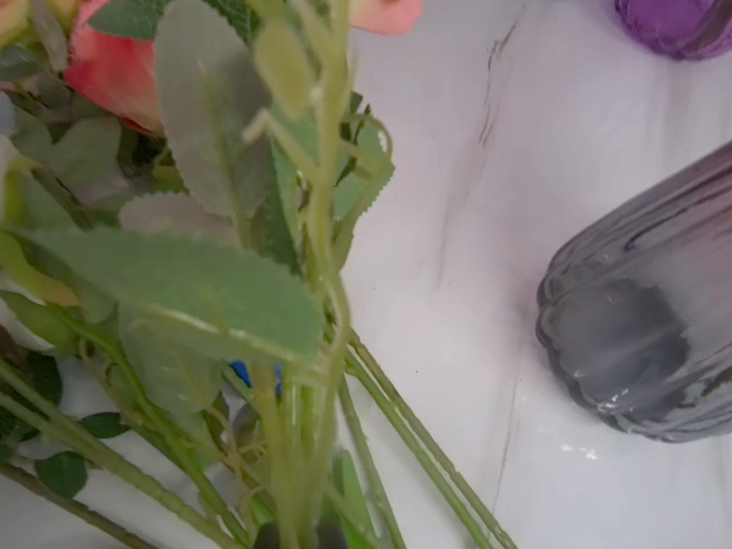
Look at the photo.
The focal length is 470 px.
(1) I want to know how far the spot at pixel x=511, y=393 is from the camera.
Solution: 0.242 meters
(2) Between the spot at pixel x=395, y=325 and the spot at pixel x=597, y=524, how far is it?
Solution: 0.122 meters
(3) What margin of depth does the spot at pixel x=640, y=19 have over the spot at pixel x=597, y=524?
Solution: 0.148 meters
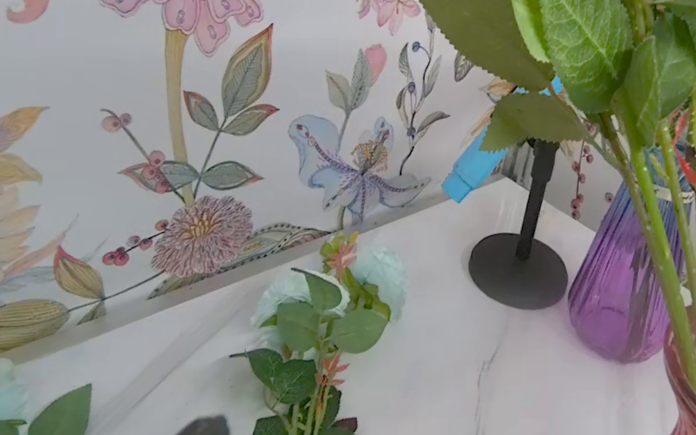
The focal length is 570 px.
(4) I want to know how far the spot at pixel x=209, y=434 is from the camera.
Solution: 0.105 meters
(5) Between the spot at pixel x=262, y=390 and the spot at pixel x=530, y=415, how far is it?
Solution: 0.214 meters
(6) What margin of depth does the spot at pixel x=230, y=130 have over the spot at pixel x=571, y=35?
Solution: 0.389 meters
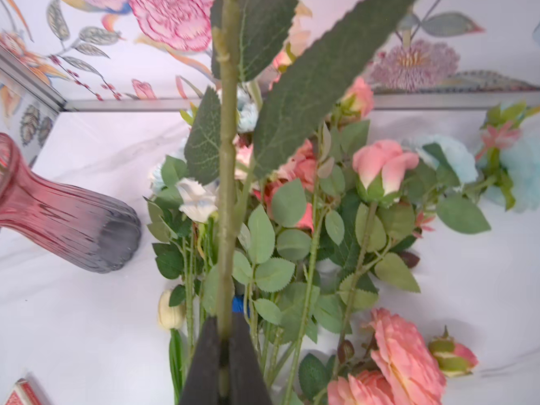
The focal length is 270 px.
(7) I want to know how far the spot at pixel x=309, y=364 is from the camera.
Solution: 0.298 meters
(8) Between the spot at pixel x=309, y=364 and the spot at pixel x=388, y=166, how far is it?
Solution: 0.200 meters
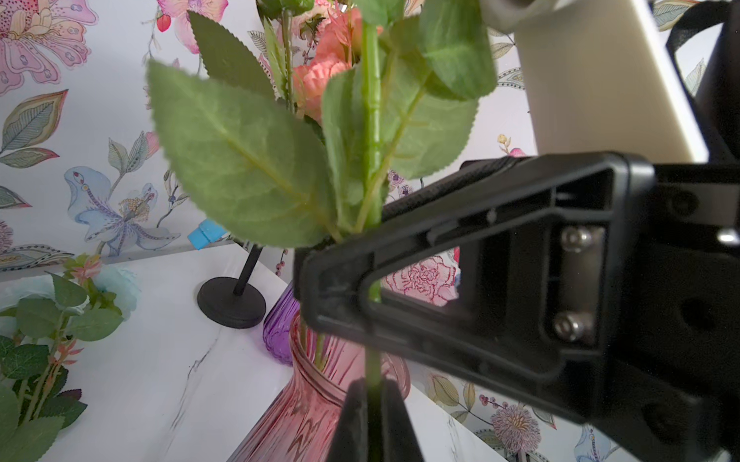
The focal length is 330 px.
(9) I want to know how far the spot at pixel x=58, y=291 is from the camera.
Solution: 0.349 meters
(10) Between the spot at pixel x=158, y=450 and the spot at pixel x=58, y=291, how far is it?
Solution: 0.182 meters
